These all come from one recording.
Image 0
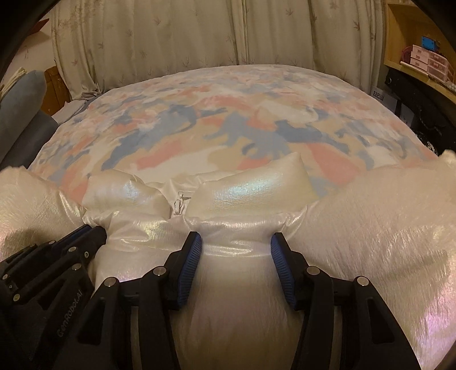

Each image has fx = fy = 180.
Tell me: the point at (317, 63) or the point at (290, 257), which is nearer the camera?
The point at (290, 257).
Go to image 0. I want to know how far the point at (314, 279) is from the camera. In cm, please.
6.6 cm.
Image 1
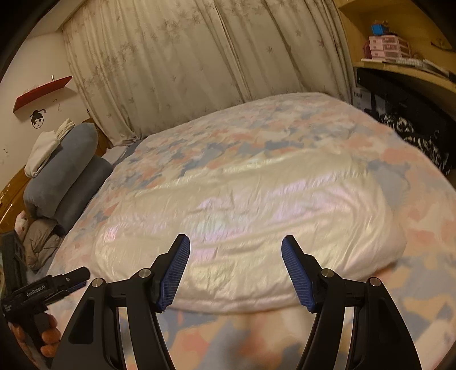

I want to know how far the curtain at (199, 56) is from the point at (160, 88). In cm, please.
47.0 cm.
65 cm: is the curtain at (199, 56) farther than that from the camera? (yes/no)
Yes.
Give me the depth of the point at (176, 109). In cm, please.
148.3 cm.
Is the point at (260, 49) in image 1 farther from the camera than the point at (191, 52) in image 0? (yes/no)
Yes.
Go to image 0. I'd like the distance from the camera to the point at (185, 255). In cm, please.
8.9 cm.
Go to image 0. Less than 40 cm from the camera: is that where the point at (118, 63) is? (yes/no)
No.
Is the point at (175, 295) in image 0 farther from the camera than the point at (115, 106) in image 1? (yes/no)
No.
